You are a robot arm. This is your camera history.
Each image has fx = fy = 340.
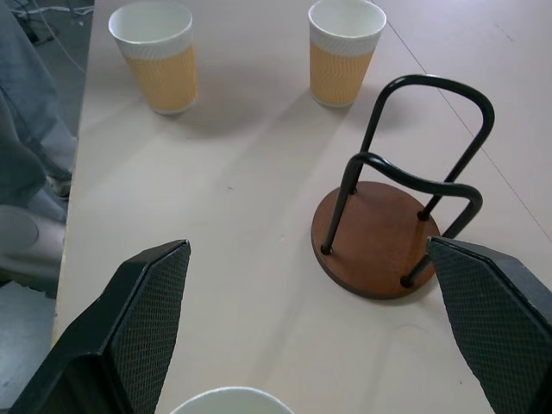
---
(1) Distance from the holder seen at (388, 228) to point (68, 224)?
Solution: 26.3 centimeters.
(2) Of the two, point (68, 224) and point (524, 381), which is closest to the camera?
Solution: Point (524, 381).
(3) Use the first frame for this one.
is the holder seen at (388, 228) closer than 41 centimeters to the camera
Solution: Yes.
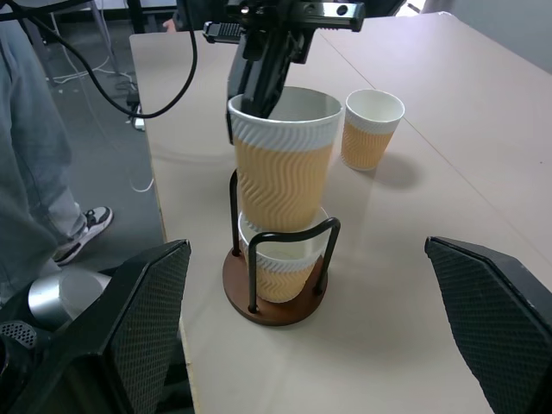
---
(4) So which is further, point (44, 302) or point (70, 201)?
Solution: Point (70, 201).
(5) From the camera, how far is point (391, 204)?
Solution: 42.5 centimeters.
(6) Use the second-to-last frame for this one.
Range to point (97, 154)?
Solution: 31.8 centimeters.
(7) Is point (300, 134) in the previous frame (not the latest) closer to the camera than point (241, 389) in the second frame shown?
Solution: No.
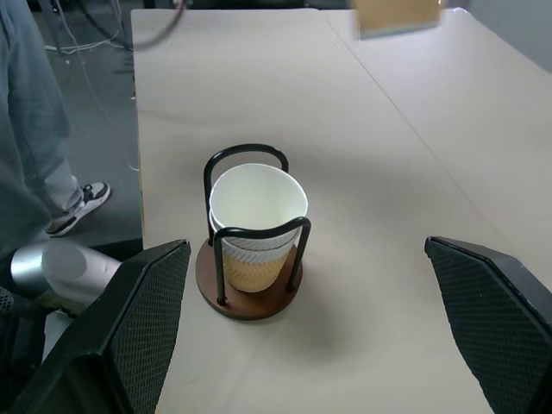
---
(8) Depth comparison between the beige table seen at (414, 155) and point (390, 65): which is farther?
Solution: Point (390, 65).
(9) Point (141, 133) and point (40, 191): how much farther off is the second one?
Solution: 43.5 centimeters.
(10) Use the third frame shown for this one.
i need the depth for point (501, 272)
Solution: 7.2 centimeters.
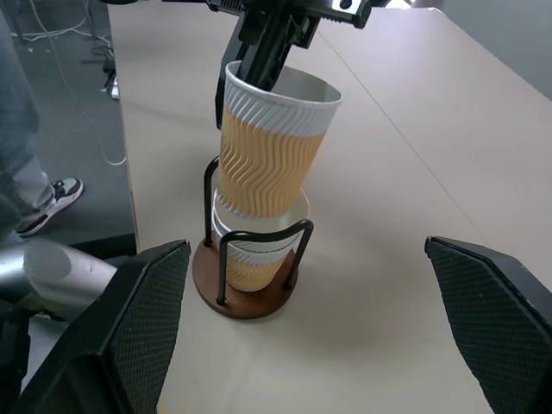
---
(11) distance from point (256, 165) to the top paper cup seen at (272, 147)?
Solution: 1.7 centimeters.
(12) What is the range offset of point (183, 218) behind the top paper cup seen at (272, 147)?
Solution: 17.5 centimeters.
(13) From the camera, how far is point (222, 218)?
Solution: 24.5 centimeters.
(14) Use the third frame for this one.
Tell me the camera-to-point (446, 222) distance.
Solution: 41.2 centimeters.
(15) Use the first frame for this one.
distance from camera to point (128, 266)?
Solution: 7.8 centimeters.
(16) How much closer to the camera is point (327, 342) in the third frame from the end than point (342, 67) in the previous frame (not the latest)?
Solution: 30.5 centimeters.
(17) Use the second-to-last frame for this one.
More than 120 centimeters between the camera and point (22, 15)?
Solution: No.
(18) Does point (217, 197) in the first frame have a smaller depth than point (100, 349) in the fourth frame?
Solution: No.
